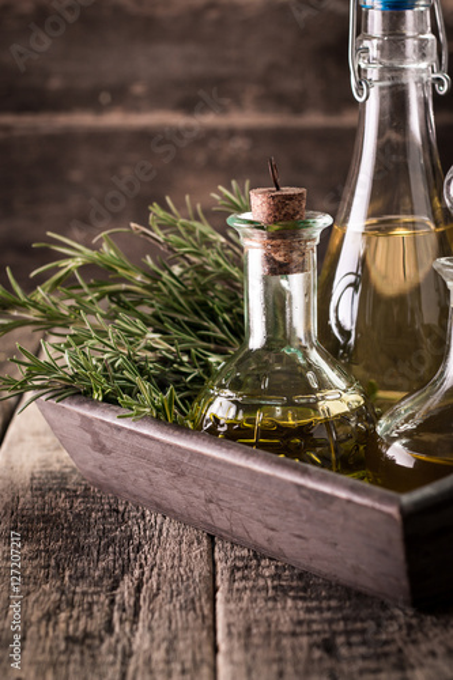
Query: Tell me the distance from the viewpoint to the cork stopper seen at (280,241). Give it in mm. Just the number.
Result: 592
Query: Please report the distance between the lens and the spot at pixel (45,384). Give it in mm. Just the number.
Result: 654
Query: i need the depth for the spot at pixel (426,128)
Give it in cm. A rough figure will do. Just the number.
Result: 66
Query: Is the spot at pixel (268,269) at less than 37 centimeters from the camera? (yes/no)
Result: no
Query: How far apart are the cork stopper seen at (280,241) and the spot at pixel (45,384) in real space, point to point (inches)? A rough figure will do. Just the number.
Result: 6
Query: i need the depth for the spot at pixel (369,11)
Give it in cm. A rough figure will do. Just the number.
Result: 64
